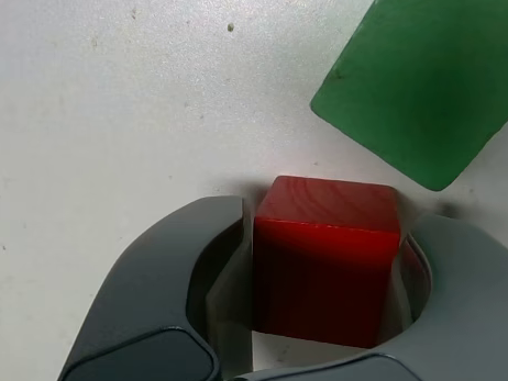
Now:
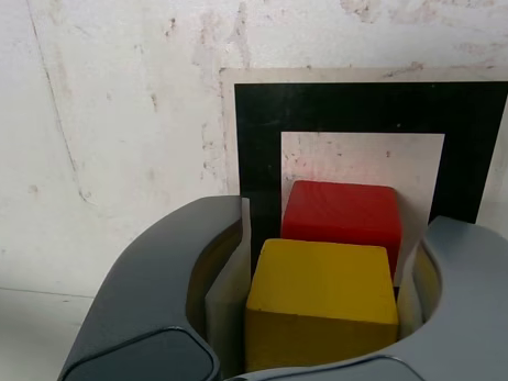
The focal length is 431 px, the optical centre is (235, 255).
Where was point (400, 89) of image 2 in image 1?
out of view
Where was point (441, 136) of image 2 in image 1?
out of view
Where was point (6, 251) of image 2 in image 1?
out of view
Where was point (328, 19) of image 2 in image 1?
out of view
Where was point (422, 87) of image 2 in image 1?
out of view
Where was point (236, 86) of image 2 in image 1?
out of view
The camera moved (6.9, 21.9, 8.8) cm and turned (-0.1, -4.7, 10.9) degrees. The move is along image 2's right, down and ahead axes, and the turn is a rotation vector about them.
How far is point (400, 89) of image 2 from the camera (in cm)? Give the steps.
In image 1: out of view, so can't triangulate
Depth ≈ 15.3 cm
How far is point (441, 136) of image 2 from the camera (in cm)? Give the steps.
In image 1: out of view, so can't triangulate
Depth ≈ 15.9 cm
